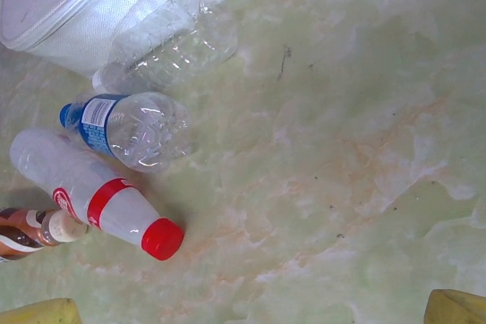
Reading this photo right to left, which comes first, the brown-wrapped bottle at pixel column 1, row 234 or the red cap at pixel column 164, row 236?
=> the red cap
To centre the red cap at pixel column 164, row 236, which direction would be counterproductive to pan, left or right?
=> right
